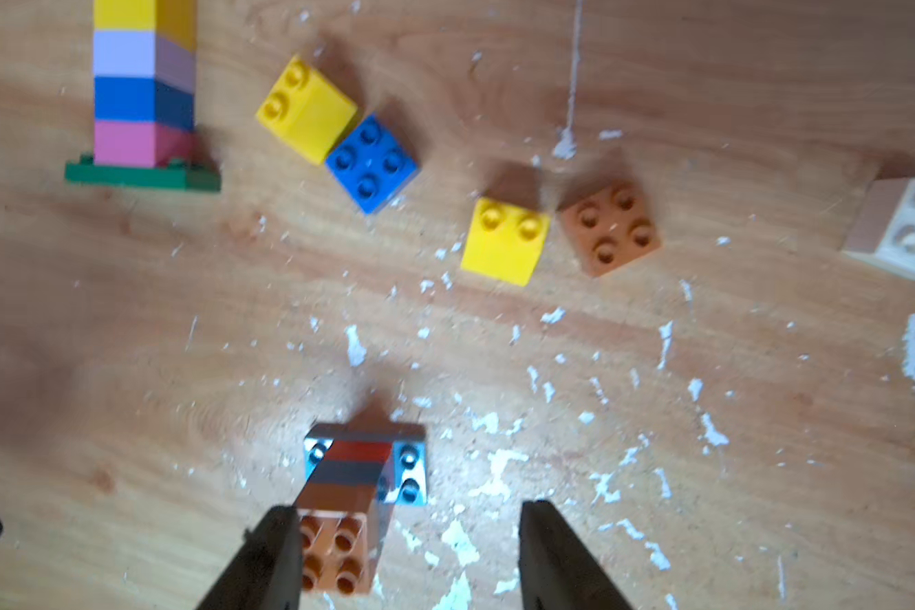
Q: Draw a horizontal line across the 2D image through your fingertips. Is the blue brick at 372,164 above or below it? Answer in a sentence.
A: In the 2D image, the blue brick at 372,164 is above the fingertips.
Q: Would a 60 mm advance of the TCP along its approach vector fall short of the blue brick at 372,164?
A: yes
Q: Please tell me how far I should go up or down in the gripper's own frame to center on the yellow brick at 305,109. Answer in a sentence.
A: The TCP, moving up or down in the gripper's own frame to center on the yellow brick at 305,109, needs to go 52 mm up.
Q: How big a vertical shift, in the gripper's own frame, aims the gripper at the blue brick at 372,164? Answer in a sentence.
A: Seen from the wrist camera, the blue brick at 372,164 sits off the gripper axis vertically, at 30 mm up.
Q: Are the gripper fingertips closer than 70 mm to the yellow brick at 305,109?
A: no
